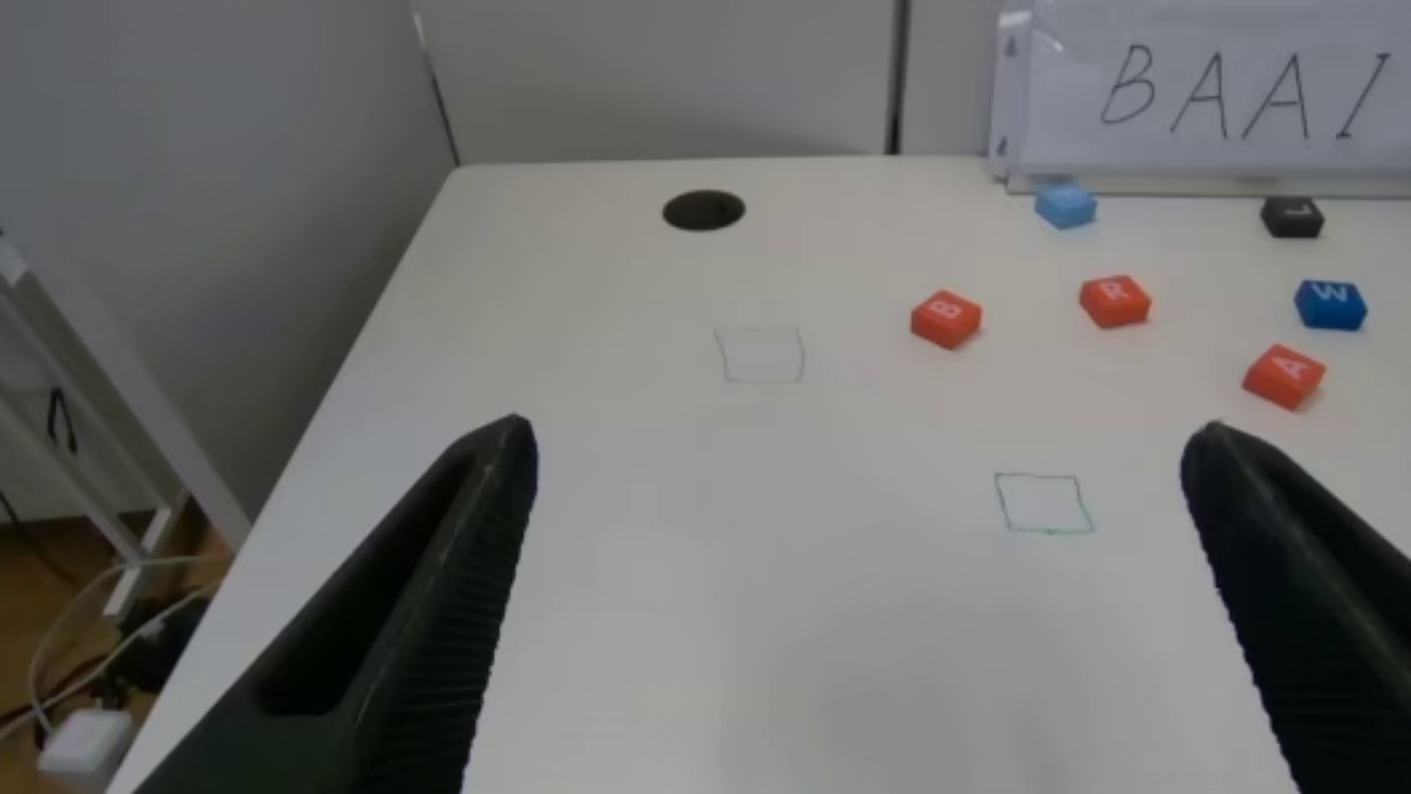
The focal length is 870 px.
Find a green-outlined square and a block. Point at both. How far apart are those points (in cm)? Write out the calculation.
Green-outlined square: at (1043, 506), depth ≈ 41.5 cm
Block: at (1286, 375), depth ≈ 45.7 cm
Difference in the image plane ≈ 15.8 cm
Depth difference = 45.7 − 41.5 = 4.2 cm
Straight-line distance = √(difference in the image plane² + depth difference²) = √(15.8² + 4.2²) = 16.3 cm
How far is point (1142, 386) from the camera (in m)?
0.477
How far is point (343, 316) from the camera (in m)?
0.643
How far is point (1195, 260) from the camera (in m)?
0.564
